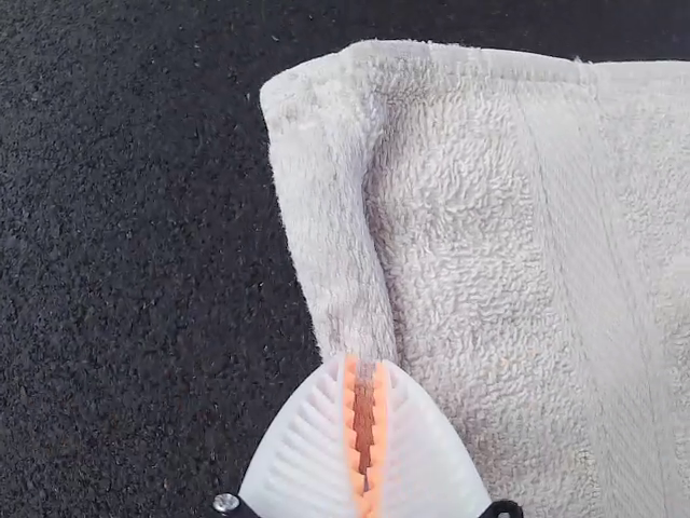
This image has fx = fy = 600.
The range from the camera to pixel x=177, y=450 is 10.7 cm.
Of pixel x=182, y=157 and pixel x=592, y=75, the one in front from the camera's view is pixel x=182, y=157.
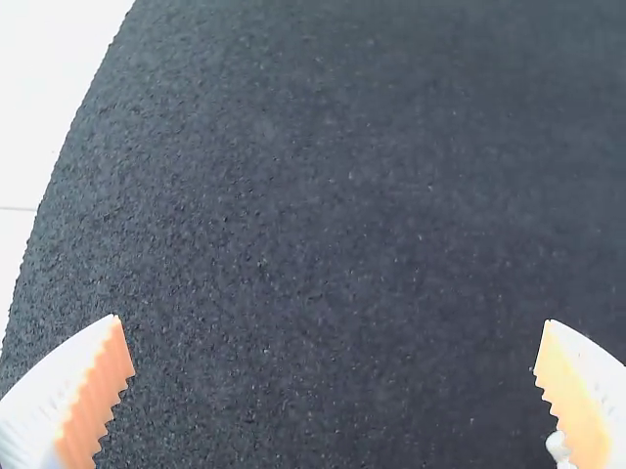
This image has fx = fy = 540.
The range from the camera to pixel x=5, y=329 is 21.6 cm.
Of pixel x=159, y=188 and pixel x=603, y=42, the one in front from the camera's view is pixel x=159, y=188.
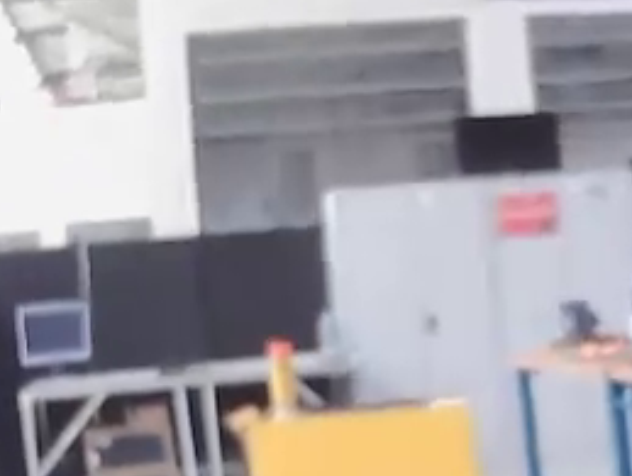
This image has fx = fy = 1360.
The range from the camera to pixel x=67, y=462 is 791.9 cm.
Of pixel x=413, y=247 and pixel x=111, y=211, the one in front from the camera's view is pixel x=413, y=247.
